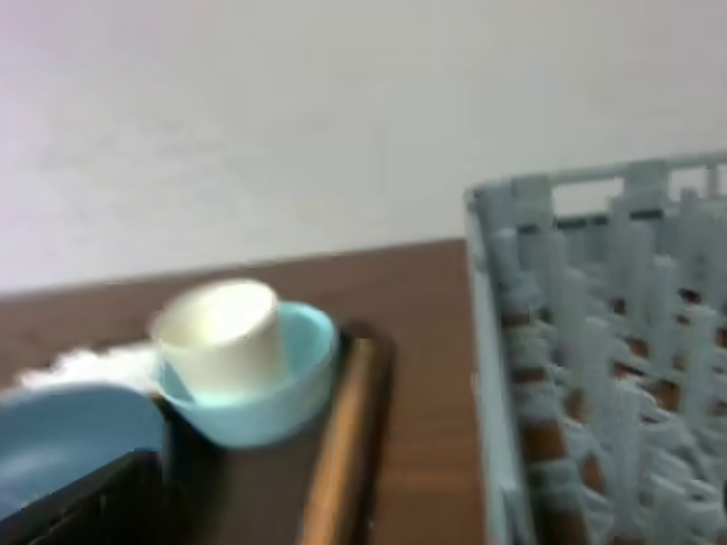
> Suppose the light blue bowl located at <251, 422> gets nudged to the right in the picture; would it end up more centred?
yes
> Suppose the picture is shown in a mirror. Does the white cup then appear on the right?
yes
